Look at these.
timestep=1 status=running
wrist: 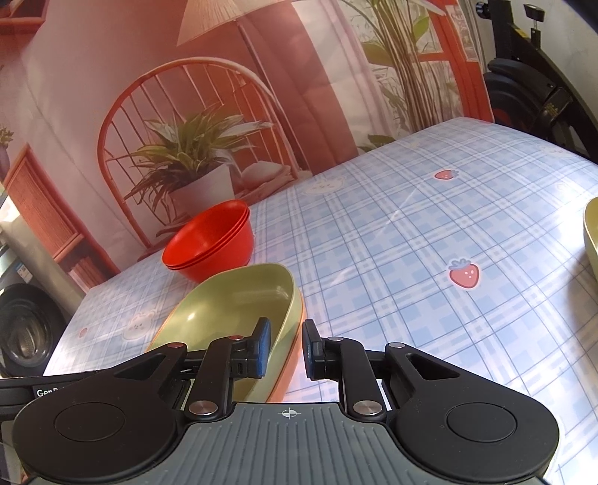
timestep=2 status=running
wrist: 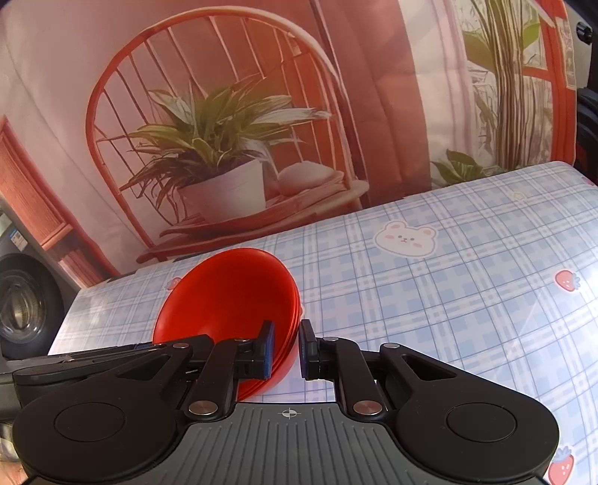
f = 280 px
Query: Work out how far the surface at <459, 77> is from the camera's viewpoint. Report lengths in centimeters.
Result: 28.6
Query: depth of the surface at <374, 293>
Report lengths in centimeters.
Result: 23.8
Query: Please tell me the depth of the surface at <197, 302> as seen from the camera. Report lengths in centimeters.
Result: 20.2
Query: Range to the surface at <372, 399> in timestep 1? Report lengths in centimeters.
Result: 5.8
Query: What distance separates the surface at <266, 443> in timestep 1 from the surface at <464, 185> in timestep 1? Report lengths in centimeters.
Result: 31.3
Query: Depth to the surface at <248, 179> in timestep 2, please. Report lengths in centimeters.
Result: 41.6
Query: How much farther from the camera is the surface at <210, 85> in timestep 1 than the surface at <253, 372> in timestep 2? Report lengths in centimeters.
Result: 35.1
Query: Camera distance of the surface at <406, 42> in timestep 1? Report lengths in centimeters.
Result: 40.1
